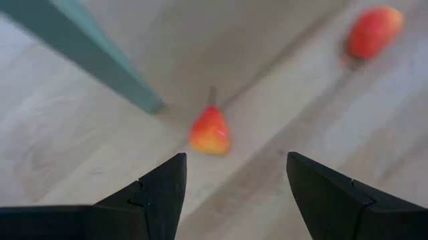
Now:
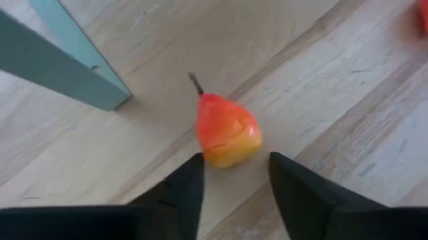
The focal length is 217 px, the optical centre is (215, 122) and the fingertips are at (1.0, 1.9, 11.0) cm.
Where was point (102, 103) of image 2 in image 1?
[143, 105]
